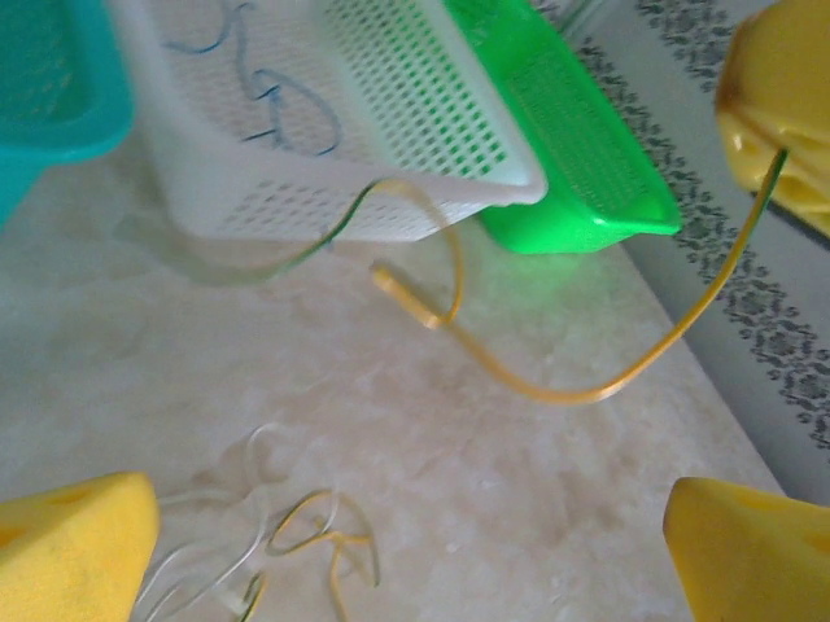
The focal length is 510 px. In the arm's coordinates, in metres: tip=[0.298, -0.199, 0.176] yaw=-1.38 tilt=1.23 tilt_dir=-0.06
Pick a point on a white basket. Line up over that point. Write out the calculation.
White basket: at (391, 209)
Spot straight below the gripper: below the image
Error right in the image ≈ 0.049 m
Error up in the image ≈ 0.215 m
Image right, in the arm's axes = (cos(yaw), sin(yaw)) = (cos(-1.38), sin(-1.38)) = (0.190, -0.982)
Image up, in the arm's axes = (-sin(yaw), cos(yaw)) = (0.982, 0.190)
Move = error right · image right + error up · image up = 0.049 · (0.190, -0.982) + 0.215 · (0.982, 0.190) = (0.220, -0.007) m
New position = tip + move = (0.298, -0.199) + (0.220, -0.007) = (0.518, -0.206) m
Length of the move = √(0.220² + (-0.007)²) = 0.220 m
Already lined up (within 0.02 m)? 0.220 ≥ 0.02, so no
